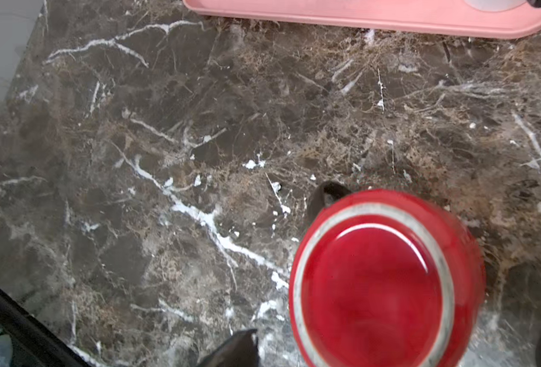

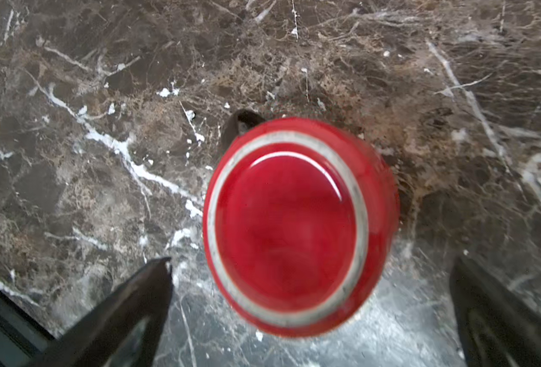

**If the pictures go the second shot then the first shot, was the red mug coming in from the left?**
Yes

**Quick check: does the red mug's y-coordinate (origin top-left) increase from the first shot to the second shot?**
No

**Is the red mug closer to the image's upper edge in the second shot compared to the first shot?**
Yes

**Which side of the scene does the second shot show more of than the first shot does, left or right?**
Right

